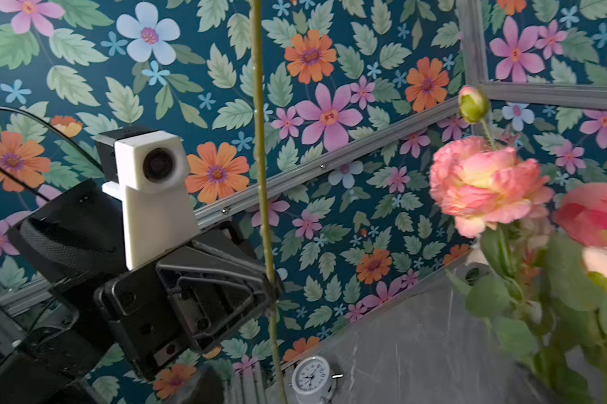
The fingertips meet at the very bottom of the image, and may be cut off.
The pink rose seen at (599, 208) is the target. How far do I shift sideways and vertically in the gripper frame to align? right 193 mm, down 33 mm
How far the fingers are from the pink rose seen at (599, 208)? 255 mm
